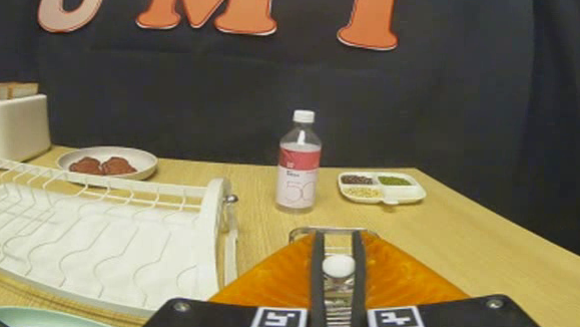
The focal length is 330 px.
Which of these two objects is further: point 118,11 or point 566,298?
point 118,11

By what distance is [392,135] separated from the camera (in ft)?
2.61

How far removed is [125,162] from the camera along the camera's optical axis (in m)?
0.59

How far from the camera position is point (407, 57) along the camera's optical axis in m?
0.74

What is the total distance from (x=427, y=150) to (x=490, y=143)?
201 mm

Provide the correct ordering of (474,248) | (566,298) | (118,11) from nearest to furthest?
(566,298) → (474,248) → (118,11)

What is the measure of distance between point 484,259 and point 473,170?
0.54 meters

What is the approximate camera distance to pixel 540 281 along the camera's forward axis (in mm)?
295

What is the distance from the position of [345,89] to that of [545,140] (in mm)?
606

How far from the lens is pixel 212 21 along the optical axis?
2.224 feet

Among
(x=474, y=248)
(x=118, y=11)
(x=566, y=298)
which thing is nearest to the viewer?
(x=566, y=298)

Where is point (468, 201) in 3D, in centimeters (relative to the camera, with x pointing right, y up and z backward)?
(36.1, -9.9, -60.1)

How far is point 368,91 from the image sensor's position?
2.484 ft

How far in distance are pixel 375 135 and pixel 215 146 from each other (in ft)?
1.28

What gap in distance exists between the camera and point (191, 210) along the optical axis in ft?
1.54

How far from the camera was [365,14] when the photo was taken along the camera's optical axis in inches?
27.53

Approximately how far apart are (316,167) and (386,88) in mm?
391

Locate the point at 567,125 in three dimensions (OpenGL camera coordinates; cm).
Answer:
(74.3, 8.8, -64.6)

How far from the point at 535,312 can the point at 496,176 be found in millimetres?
703

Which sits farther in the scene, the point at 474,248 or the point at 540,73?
the point at 540,73

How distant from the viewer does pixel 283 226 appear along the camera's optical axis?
466 millimetres

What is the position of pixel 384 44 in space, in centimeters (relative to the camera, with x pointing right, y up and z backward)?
(22.7, 33.0, -72.6)

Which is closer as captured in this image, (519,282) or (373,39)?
(519,282)
